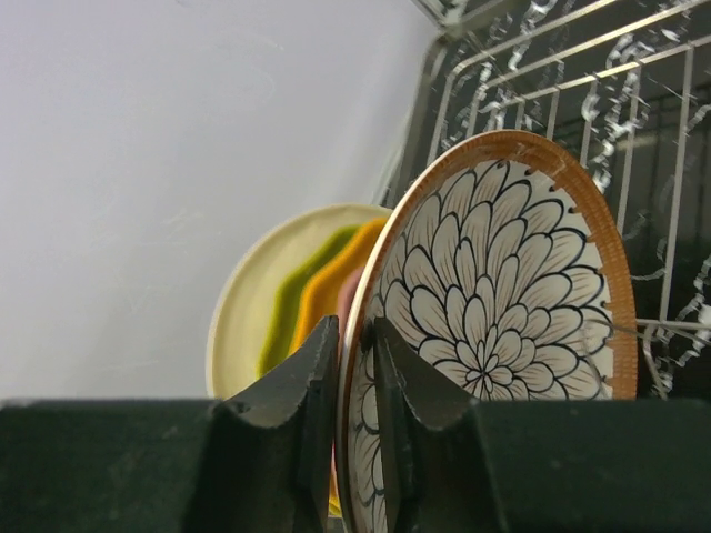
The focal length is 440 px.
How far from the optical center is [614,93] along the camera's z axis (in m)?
0.343

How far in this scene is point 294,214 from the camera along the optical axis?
56.8 centimetres

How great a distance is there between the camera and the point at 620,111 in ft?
1.099

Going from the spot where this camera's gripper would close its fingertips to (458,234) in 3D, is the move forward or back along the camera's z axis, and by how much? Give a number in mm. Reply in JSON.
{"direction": "forward", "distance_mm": 31}

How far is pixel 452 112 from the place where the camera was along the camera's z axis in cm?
48.0

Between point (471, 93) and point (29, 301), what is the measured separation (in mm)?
505

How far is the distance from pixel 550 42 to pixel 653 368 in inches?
12.16

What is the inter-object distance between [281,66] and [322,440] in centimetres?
51.1

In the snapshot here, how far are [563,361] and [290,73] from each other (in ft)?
1.478

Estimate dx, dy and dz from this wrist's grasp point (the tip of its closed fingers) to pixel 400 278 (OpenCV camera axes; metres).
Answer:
(0.017, -0.017, 0.013)

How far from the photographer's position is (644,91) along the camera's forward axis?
32.6 centimetres

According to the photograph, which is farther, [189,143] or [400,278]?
[189,143]

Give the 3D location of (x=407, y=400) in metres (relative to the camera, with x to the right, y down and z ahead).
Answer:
(0.008, 0.023, 0.078)

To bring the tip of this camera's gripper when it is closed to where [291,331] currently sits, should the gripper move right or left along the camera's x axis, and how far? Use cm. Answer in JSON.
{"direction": "left", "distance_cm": 3.6}

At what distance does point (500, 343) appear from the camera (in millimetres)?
198

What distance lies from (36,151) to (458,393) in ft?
1.551

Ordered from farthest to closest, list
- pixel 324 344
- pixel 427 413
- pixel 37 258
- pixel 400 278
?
1. pixel 37 258
2. pixel 400 278
3. pixel 324 344
4. pixel 427 413

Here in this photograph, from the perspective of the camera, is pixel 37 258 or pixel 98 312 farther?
pixel 98 312

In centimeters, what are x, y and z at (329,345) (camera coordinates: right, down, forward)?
(-0.8, 1.9, 11.4)

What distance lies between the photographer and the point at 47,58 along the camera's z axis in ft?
1.273

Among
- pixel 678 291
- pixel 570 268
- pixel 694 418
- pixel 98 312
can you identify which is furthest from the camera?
pixel 98 312

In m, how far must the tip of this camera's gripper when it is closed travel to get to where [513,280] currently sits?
0.093

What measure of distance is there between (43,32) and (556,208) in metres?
0.451

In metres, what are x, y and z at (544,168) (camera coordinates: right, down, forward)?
(0.085, -0.047, 0.199)

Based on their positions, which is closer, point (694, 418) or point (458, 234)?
point (694, 418)

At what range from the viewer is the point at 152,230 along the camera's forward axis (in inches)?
18.80

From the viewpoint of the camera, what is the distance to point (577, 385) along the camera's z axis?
21.2 cm
